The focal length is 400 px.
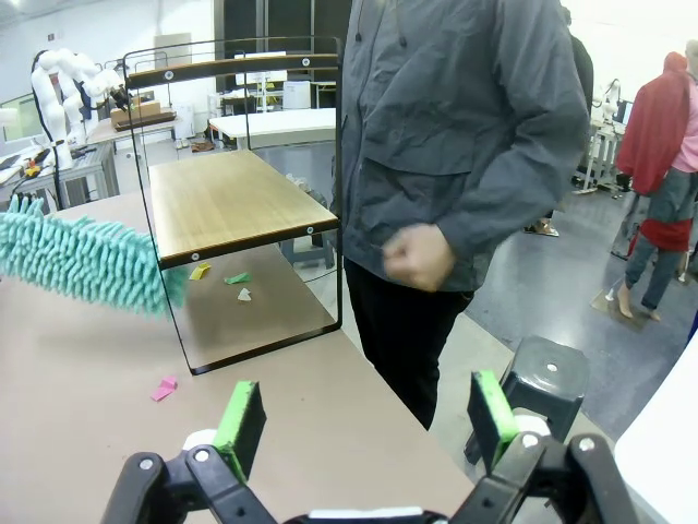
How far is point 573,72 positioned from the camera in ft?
1.280

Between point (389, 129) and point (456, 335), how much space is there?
4.502ft

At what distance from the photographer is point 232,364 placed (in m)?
0.465

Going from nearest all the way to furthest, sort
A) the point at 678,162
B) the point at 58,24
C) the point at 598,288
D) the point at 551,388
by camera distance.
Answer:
1. the point at 551,388
2. the point at 678,162
3. the point at 598,288
4. the point at 58,24

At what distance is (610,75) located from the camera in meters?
3.947

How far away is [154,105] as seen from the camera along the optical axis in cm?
225.4

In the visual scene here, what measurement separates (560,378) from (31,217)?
1.254 m

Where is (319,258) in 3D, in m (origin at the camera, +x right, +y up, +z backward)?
(-0.188, 0.080, -2.418)

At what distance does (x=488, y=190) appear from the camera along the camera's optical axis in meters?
0.470

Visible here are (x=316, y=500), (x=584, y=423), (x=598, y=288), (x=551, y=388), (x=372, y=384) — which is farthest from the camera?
(x=598, y=288)

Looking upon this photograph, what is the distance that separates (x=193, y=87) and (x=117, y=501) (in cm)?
715.0

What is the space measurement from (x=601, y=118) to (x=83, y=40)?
7.782 meters

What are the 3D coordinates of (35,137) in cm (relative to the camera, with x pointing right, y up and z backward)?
(-253.6, 108.2, -231.1)

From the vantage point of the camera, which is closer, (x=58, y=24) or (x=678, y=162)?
(x=678, y=162)

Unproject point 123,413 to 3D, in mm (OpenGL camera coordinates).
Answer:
(-262, -164, -383)

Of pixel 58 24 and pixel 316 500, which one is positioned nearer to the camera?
pixel 316 500

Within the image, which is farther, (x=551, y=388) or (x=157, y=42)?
(x=157, y=42)

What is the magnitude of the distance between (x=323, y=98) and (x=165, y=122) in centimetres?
492.9

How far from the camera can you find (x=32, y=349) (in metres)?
0.451

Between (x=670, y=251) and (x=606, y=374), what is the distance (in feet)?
2.481

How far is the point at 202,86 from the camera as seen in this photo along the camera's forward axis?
5.954 metres

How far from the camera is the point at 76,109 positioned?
93.14 inches

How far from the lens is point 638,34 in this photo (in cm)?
340.0
